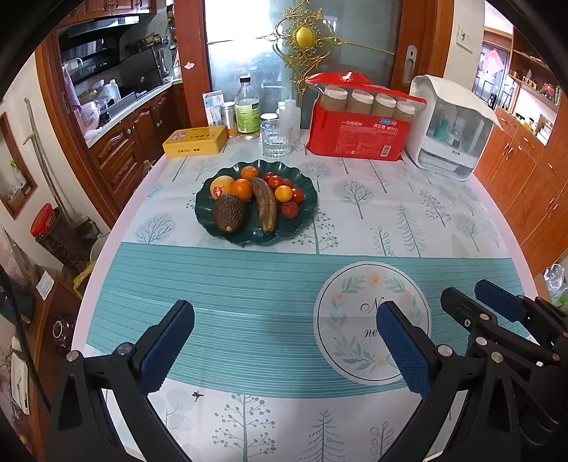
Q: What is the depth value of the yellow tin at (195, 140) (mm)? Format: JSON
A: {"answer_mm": 534}
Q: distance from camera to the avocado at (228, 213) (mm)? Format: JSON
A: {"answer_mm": 351}
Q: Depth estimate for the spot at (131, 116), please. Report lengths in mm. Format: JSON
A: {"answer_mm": 1101}
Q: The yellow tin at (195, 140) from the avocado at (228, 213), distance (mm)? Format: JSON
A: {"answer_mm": 336}
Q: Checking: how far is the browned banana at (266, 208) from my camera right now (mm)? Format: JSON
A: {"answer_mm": 380}
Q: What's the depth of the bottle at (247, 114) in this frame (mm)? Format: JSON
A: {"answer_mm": 551}
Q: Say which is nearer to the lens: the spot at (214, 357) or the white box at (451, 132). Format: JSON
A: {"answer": "spot at (214, 357)"}
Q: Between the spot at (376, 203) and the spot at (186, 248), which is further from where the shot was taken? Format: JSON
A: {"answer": "spot at (376, 203)"}
